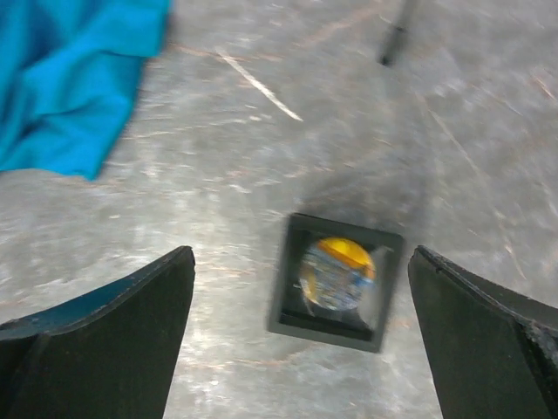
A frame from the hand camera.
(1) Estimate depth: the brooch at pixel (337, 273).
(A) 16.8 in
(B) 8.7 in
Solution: (B) 8.7 in
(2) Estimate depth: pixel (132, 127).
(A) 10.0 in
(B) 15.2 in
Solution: (A) 10.0 in
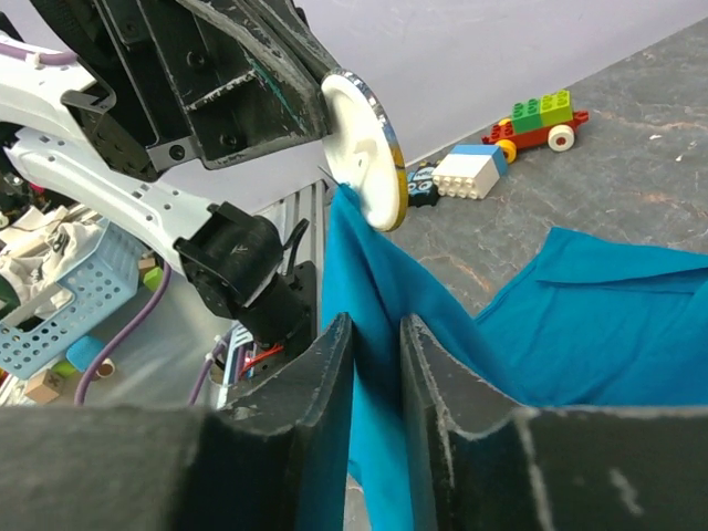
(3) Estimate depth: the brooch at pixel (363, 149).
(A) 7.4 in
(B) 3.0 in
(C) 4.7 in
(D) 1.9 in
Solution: (C) 4.7 in
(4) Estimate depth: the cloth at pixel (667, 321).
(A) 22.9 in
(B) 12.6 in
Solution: (B) 12.6 in
